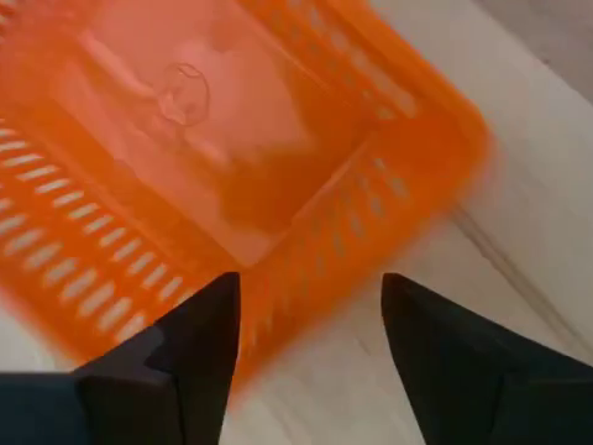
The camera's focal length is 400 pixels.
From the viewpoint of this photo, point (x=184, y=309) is 8.1 cm away.
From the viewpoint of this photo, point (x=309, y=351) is 14.5 cm away.
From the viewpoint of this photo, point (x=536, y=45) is 12.1 cm away.
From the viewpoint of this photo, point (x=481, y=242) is 12.5 cm away.
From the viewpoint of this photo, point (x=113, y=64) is 15.3 cm away.
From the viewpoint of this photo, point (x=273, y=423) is 15.0 cm away.
